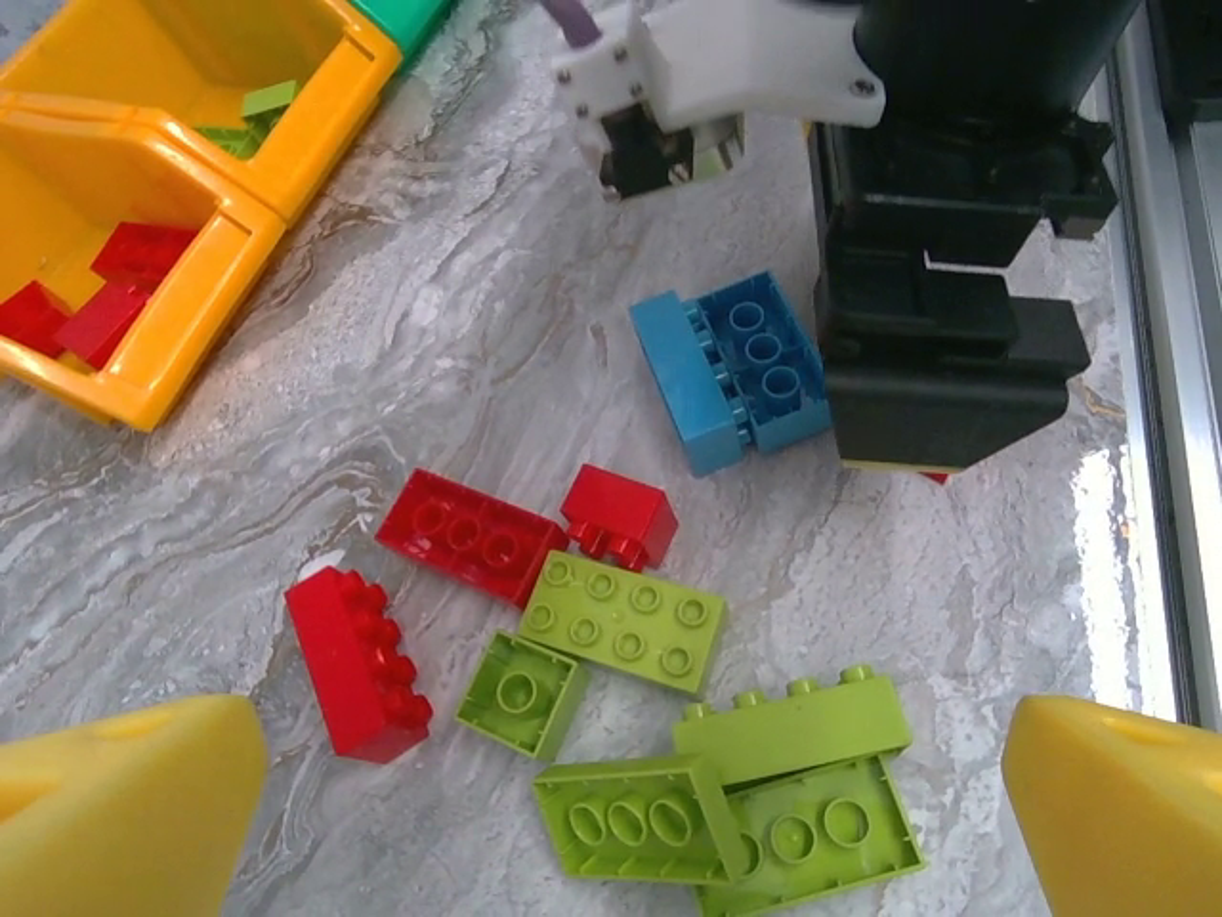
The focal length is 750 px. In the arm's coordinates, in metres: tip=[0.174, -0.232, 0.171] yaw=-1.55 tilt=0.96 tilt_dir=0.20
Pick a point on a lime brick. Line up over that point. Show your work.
Lime brick: pixel (646, 820)
Where the gripper would land: (757, 806)
Offset right in the image ≈ -0.029 m
Offset up in the image ≈ -0.004 m
Image right, in the arm's axes = (cos(yaw), sin(yaw)) = (cos(-1.55), sin(-1.55)) = (0.021, -1.000)
Image up, in the arm's axes = (-sin(yaw), cos(yaw)) = (1.000, 0.021)
Move = offset right × image right + offset up × image up = -0.029 × (0.021, -1.000) + (-0.004) × (1.000, 0.021) = (-0.005, 0.029) m
Target = tip + move = (0.174, -0.232) + (-0.005, 0.029) = (0.169, -0.203) m
Distance to move = √((-0.005)² + 0.029²) = 0.029 m
Already lined up (within 0.02 m)? 0.029 ≥ 0.02, so no
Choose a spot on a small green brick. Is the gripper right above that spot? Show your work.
Small green brick: pixel (527, 688)
Where the gripper would land: (757, 806)
Offset right in the image ≈ -0.073 m
Offset up in the image ≈ 0.037 m
Image right, in the arm's axes = (cos(yaw), sin(yaw)) = (cos(-1.55), sin(-1.55)) = (0.021, -1.000)
Image up, in the arm's axes = (-sin(yaw), cos(yaw)) = (1.000, 0.021)
Move = offset right × image right + offset up × image up = -0.073 × (0.021, -1.000) + 0.037 × (1.000, 0.021) = (0.035, 0.074) m
Target = tip + move = (0.174, -0.232) + (0.035, 0.074) = (0.209, -0.158) m
Distance to move = √(0.035² + 0.074²) = 0.082 m
Lined up (within 0.02 m)? 0.082 ≥ 0.02, so no
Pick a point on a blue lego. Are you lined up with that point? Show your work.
Blue lego: pixel (736, 363)
Where the gripper would land: (757, 806)
Offset right in the image ≈ 0.005 m, ignoring height (the point only appears left of the landing spot because of the viewpoint)
Offset up in the image ≈ 0.149 m
Image right, in the arm's axes = (cos(yaw), sin(yaw)) = (cos(-1.55), sin(-1.55)) = (0.021, -1.000)
Image up, in the arm's axes = (-sin(yaw), cos(yaw)) = (1.000, 0.021)
Move = offset right × image right + offset up × image up = 0.005 × (0.021, -1.000) + 0.149 × (1.000, 0.021) = (0.149, -0.002) m
Target = tip + move = (0.174, -0.232) + (0.149, -0.002) = (0.323, -0.234) m
Distance to move = √(0.149² + (-0.002)²) = 0.149 m
Lined up (within 0.02 m)? 0.149 ≥ 0.02, so no
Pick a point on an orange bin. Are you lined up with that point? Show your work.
Orange bin: pixel (79, 180)
Where the gripper would land: (757, 806)
Offset right in the image ≈ -0.322 m
Offset up in the image ≈ 0.299 m
Image right, in the arm's axes = (cos(yaw), sin(yaw)) = (cos(-1.55), sin(-1.55)) = (0.021, -1.000)
Image up, in the arm's axes = (-sin(yaw), cos(yaw)) = (1.000, 0.021)
Move = offset right × image right + offset up × image up = -0.322 × (0.021, -1.000) + 0.299 × (1.000, 0.021) = (0.292, 0.328) m
Target = tip + move = (0.174, -0.232) + (0.292, 0.328) = (0.466, 0.096) m
Distance to move = √(0.292² + 0.328²) = 0.439 m
Lined up (within 0.02 m)? 0.439 ≥ 0.02, so no
